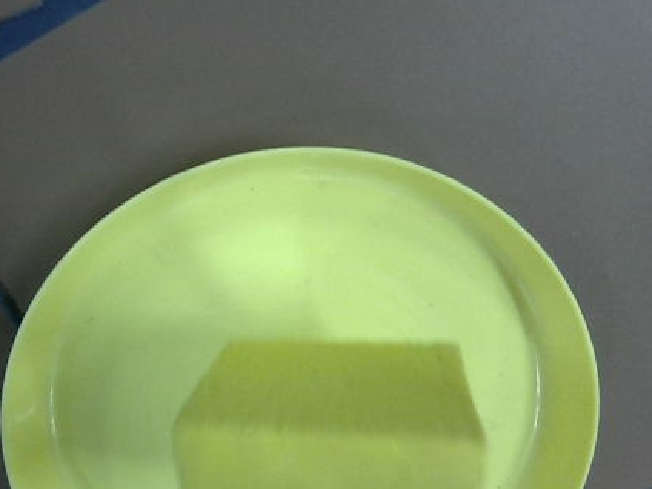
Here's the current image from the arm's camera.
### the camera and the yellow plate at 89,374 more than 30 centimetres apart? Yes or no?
no

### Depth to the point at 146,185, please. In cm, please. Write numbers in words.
twenty-two centimetres

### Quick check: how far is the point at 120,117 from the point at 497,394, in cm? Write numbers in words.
fifteen centimetres

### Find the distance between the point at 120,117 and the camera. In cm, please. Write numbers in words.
twenty-one centimetres

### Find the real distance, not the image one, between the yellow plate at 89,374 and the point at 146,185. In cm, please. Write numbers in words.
six centimetres

